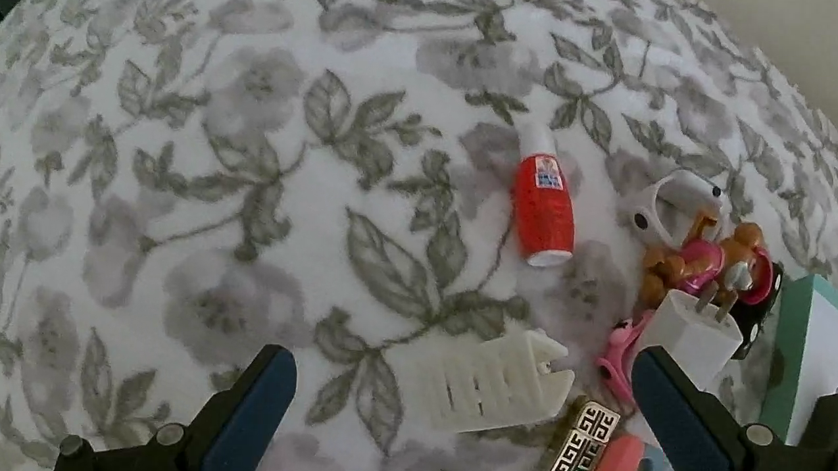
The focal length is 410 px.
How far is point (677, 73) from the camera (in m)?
0.263
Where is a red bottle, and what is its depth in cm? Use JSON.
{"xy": [541, 202], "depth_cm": 18.3}
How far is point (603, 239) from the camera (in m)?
0.204
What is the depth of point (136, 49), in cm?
19.5
